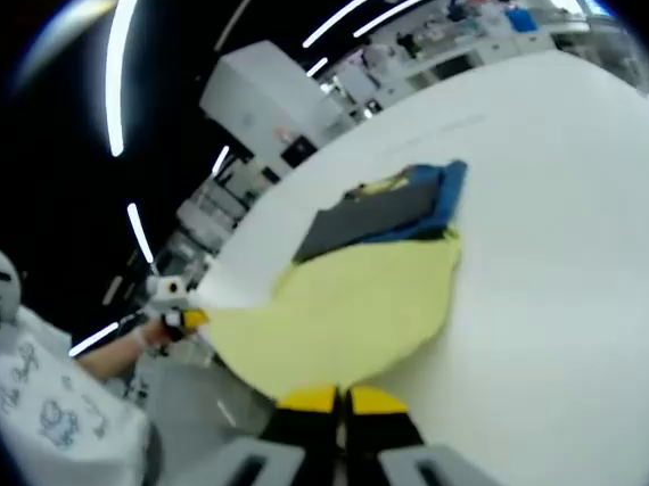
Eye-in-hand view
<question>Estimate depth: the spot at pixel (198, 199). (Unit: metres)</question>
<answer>about 5.346 metres</answer>
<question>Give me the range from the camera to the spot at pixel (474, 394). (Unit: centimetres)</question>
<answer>about 12.4 centimetres</answer>
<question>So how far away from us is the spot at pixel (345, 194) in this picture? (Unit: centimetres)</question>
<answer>about 54.1 centimetres</answer>
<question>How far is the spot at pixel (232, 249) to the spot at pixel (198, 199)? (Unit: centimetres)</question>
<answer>about 495.4 centimetres</answer>
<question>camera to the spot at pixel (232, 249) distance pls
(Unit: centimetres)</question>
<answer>about 130.7 centimetres</answer>
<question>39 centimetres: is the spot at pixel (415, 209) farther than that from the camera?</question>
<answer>no</answer>
